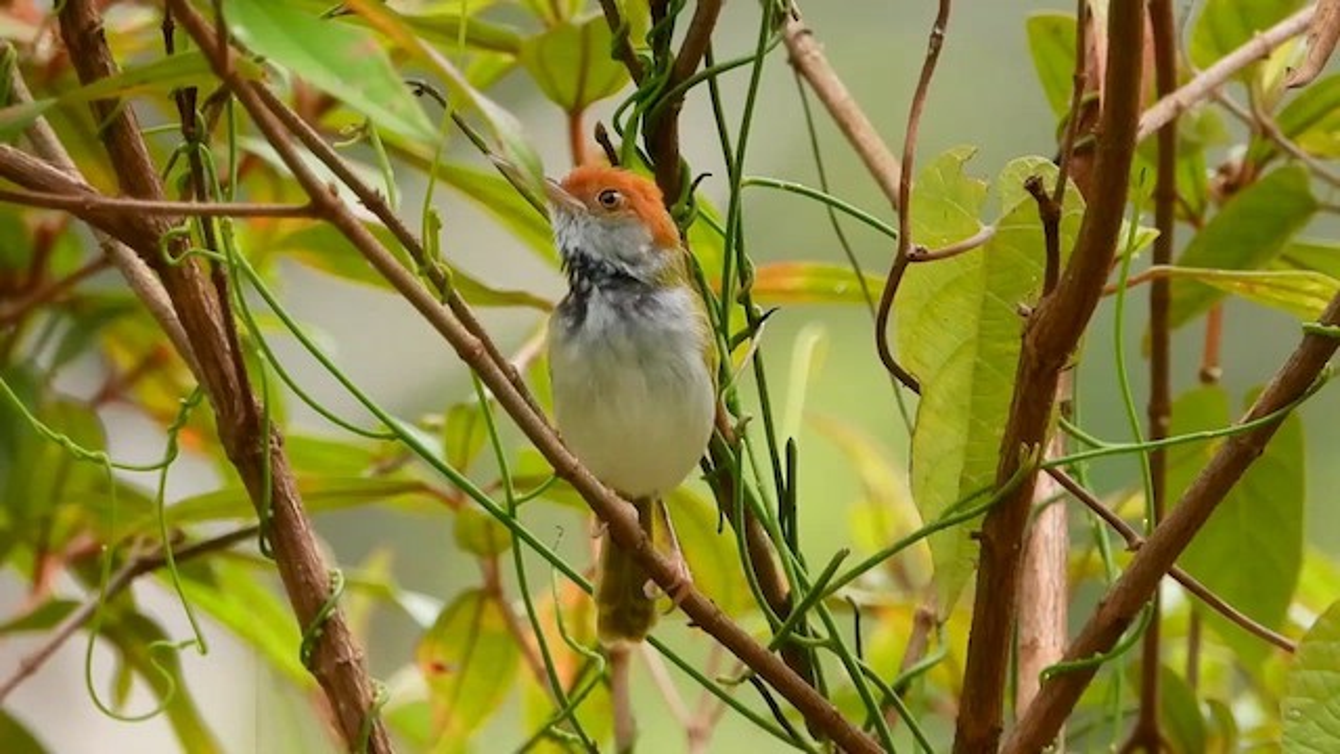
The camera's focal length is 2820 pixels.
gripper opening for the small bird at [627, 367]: 3.9 cm
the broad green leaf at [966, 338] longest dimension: 8.7 cm
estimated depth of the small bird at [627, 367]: 67.2 cm
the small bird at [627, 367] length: 11.1 cm
